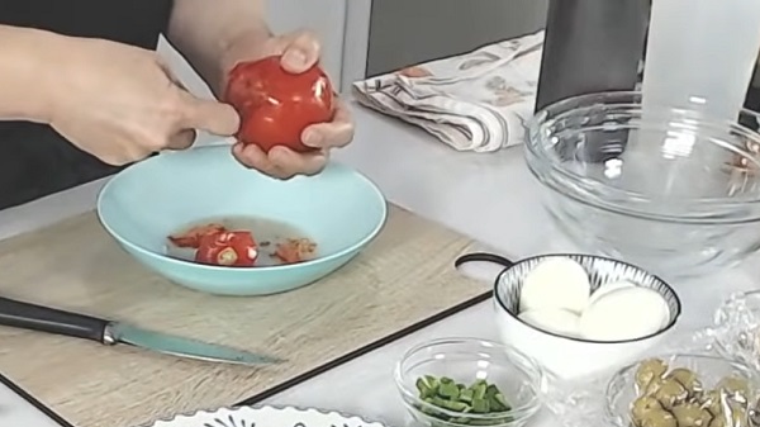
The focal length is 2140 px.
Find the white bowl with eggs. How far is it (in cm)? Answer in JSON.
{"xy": [582, 312], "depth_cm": 147.1}
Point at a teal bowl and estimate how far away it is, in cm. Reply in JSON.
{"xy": [247, 197], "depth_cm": 162.4}
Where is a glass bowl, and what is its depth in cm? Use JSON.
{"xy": [666, 181], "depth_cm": 170.8}
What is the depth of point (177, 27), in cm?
175.8
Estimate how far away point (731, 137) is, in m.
1.70
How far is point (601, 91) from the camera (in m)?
1.72
